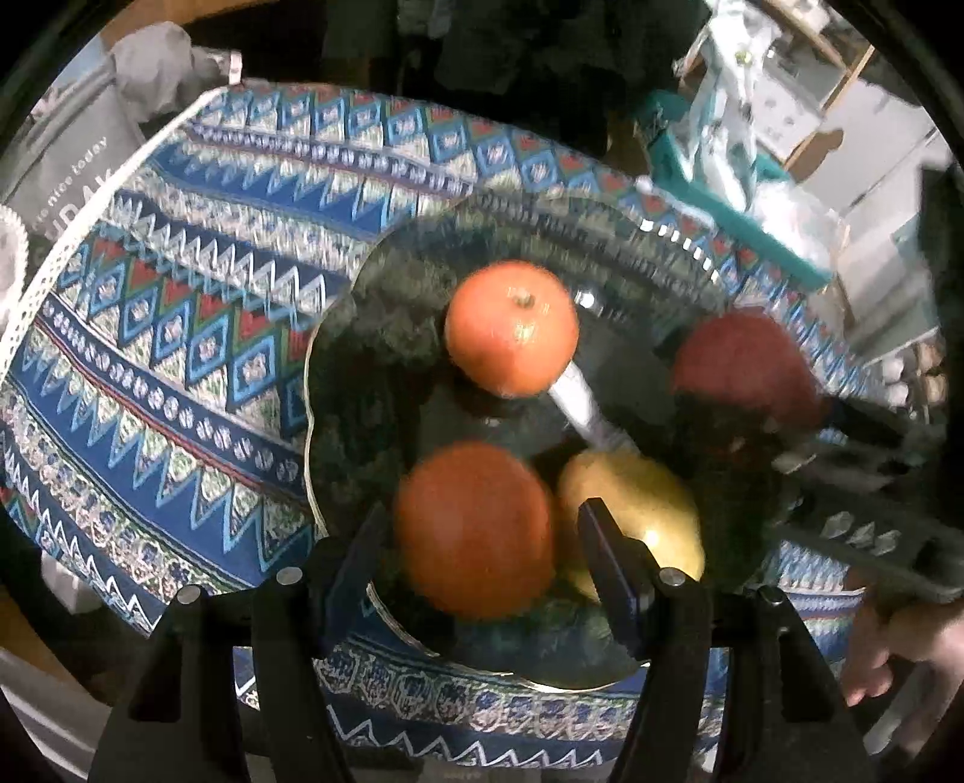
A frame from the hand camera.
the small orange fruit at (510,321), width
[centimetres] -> 5.9
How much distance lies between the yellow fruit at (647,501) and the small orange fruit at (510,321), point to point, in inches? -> 3.6
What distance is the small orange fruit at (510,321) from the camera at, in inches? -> 5.8
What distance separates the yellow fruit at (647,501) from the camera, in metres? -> 0.133
